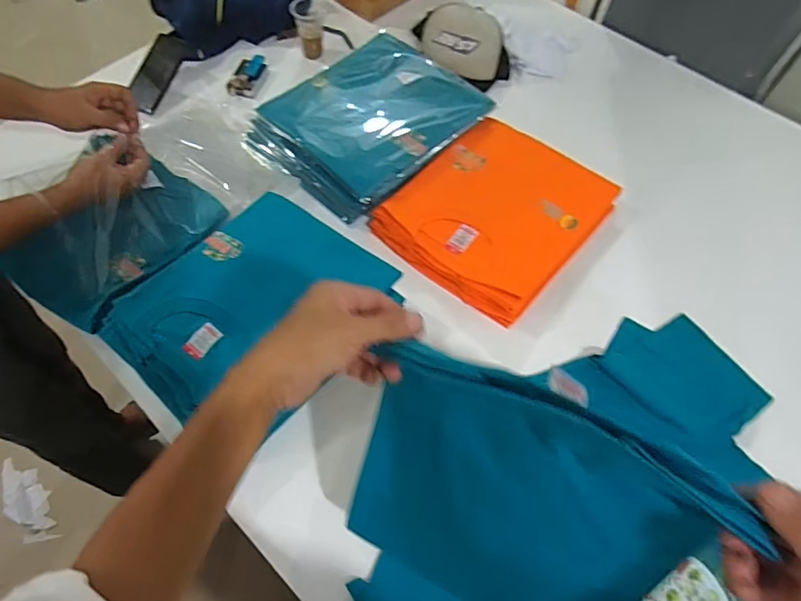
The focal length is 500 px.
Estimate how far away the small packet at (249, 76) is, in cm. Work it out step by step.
Edge pixels: (258, 54), (239, 96)
True span ≈ 9.4 cm
Apparent span = √((258 − 239)² + (96 − 54)²) = 46 px
Distance from the camera = focal length × true span ÷ apparent span = 500 × 9.4 ÷ 46 = 102.2 cm
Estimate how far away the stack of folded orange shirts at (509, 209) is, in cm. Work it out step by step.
Edge pixels: (549, 146), (431, 281)
True span ≈ 30.4 cm
Apparent span = √((549 − 431)² + (281 − 146)²) = 179 px
Distance from the camera = focal length × true span ÷ apparent span = 500 × 30.4 ÷ 179 = 84.9 cm
